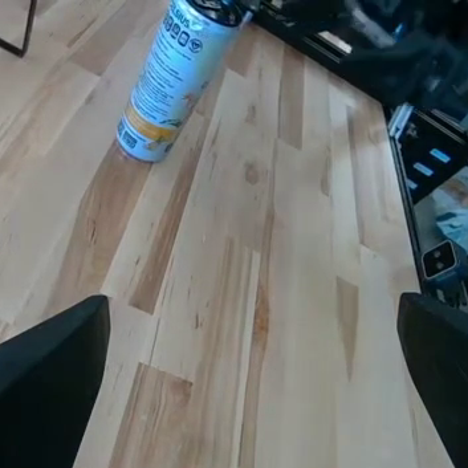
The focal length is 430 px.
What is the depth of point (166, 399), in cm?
30.6
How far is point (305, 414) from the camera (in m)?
0.353
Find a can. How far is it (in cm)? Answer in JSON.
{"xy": [202, 21], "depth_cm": 31.5}
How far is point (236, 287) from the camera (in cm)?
39.4
